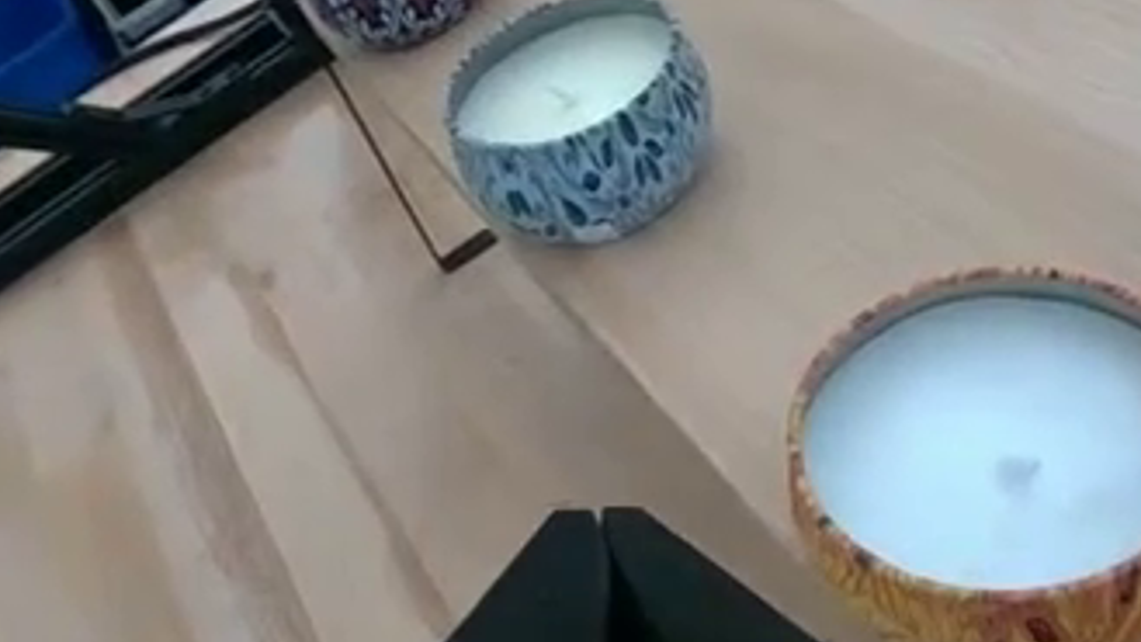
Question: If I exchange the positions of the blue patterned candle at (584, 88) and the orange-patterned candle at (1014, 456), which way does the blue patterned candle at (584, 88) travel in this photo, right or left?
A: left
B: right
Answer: B

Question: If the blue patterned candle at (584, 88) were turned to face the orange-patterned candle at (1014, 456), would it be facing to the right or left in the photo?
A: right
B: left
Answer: A

